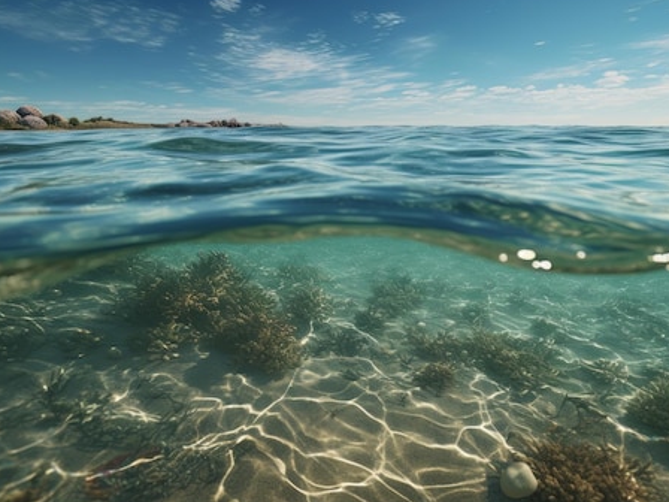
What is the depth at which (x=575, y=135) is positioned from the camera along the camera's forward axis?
55.4 ft

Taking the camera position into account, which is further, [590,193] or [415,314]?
[415,314]

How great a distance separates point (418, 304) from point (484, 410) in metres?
6.99

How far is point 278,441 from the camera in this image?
7006 millimetres

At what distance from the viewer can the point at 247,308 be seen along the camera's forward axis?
11087 mm

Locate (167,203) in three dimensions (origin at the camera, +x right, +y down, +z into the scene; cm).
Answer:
(-288, -83, 747)

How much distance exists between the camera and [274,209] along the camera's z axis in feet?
23.5

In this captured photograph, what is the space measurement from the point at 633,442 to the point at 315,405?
6.08 meters

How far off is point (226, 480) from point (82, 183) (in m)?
6.44

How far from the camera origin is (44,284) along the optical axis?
8.54 meters

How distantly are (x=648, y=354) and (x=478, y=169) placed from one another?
8483 millimetres

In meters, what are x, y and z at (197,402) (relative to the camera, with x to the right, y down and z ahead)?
(-2.58, 2.92, 8.08)

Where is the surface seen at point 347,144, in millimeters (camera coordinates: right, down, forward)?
(503, -3725, 14102)

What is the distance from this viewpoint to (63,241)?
6796mm

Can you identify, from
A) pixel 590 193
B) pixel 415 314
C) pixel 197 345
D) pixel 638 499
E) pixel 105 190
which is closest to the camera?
pixel 638 499

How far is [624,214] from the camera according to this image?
233 inches

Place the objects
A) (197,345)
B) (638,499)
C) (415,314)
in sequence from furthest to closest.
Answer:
(415,314) > (197,345) > (638,499)

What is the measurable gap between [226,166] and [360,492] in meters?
7.53

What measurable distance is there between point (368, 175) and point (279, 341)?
4.37 meters

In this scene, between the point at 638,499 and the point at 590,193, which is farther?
the point at 590,193

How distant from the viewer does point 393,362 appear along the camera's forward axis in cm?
991

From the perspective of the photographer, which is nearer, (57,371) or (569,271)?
(569,271)

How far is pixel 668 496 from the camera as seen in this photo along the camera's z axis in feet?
18.9
